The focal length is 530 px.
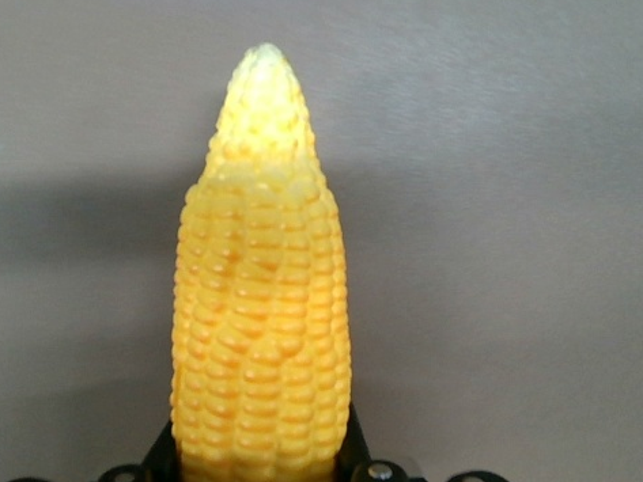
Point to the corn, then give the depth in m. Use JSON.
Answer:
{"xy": [260, 300], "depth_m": 0.117}

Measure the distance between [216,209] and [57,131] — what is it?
0.079m

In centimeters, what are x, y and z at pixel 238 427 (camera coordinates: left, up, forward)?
(1.9, -4.2, 11.9)

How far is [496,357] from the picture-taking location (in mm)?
180

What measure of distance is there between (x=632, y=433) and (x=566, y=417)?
0.025 metres

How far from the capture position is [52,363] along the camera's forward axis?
0.174 meters

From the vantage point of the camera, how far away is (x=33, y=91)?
15.9cm

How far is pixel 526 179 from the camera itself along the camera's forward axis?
17.1 centimetres

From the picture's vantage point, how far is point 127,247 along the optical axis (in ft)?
0.553

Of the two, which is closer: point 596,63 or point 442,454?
point 596,63

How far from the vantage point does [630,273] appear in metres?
0.178

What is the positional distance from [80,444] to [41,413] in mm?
17

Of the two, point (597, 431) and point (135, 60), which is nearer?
point (135, 60)

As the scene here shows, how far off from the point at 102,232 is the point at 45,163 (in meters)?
0.028

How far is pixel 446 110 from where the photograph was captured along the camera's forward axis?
0.166m

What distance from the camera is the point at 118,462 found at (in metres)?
0.182

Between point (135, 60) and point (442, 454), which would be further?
point (442, 454)

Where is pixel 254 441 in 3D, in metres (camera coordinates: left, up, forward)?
(0.015, -0.046, 0.119)
